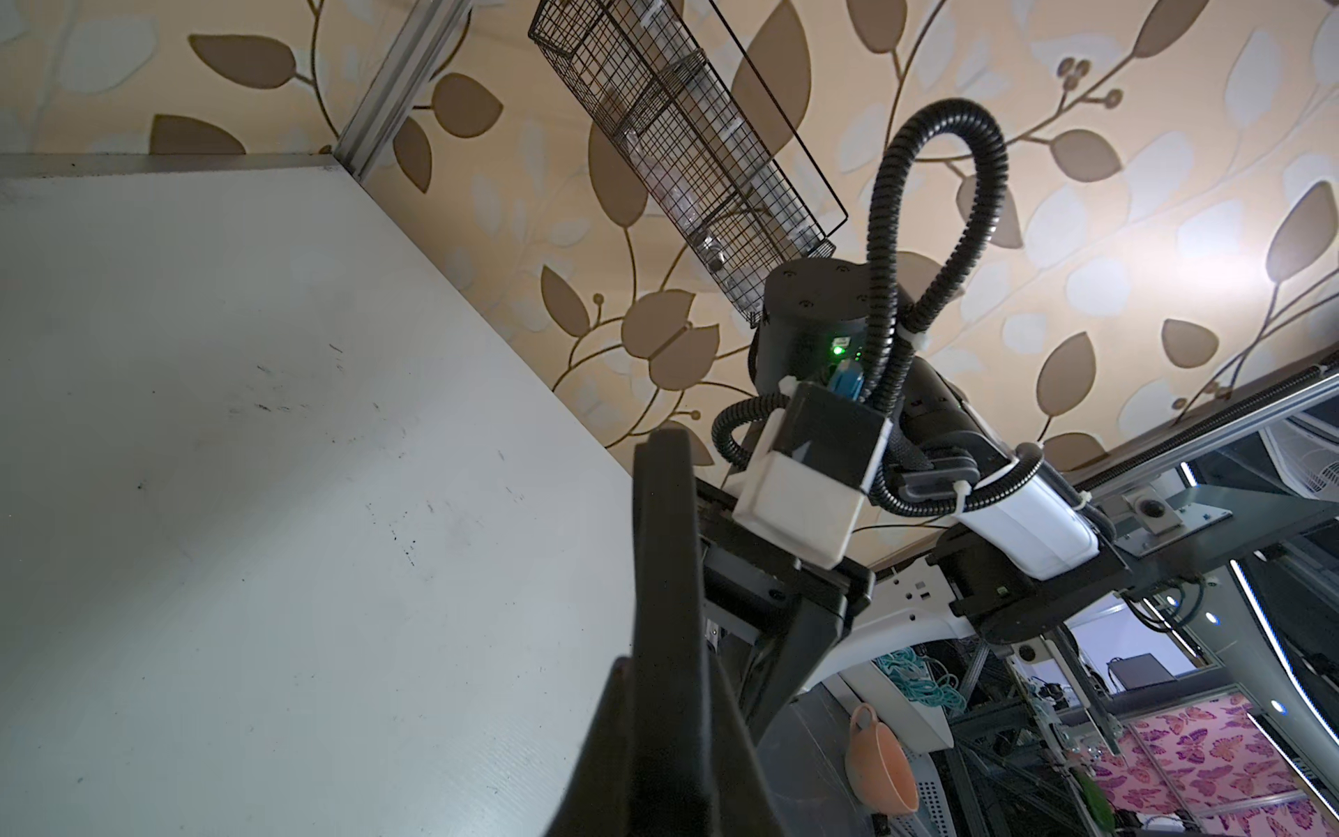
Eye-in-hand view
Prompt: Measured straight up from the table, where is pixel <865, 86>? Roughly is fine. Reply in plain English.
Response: Measured up from the table, pixel <865, 86> is at 544 millimetres.

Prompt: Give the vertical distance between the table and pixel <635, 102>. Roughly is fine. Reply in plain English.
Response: Pixel <635, 102> is 337 millimetres above the table.

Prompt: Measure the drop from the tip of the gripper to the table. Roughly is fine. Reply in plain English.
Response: To bring its tips level with the table, the hand must descend 338 millimetres.

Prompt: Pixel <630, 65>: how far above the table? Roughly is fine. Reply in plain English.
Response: Pixel <630, 65> is 354 millimetres above the table.

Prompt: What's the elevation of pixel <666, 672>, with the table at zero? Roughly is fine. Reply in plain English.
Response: Relative to the table, the height of pixel <666, 672> is 361 millimetres.

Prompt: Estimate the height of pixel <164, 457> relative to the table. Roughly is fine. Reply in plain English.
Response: Pixel <164, 457> is 0 millimetres above the table.

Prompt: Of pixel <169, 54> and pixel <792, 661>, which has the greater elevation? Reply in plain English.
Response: The one that's higher is pixel <792, 661>.

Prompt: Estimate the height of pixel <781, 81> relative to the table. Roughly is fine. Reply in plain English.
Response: Relative to the table, the height of pixel <781, 81> is 476 millimetres.

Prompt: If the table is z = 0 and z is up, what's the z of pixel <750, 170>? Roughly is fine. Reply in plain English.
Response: Pixel <750, 170> is 395 millimetres above the table.

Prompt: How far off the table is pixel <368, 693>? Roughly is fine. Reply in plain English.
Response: Measured up from the table, pixel <368, 693> is at 0 millimetres.

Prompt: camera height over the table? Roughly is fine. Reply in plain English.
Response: The camera is 406 millimetres above the table.

